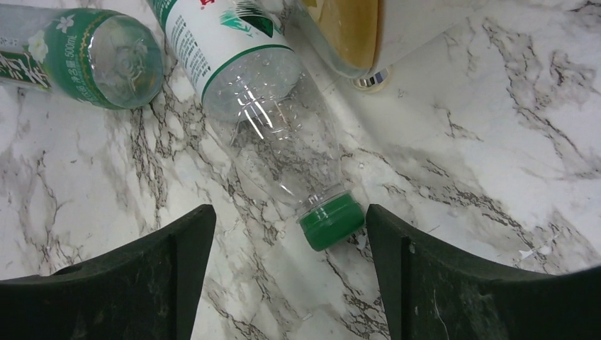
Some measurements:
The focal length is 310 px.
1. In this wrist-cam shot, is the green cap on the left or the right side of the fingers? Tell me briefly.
For the green cap, it's right.
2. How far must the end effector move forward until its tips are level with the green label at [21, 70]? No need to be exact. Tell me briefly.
Roughly 0.11 m.
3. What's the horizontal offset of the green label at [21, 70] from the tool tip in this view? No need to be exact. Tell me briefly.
0.18 m to the left, more or less.
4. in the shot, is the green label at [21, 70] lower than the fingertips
No.
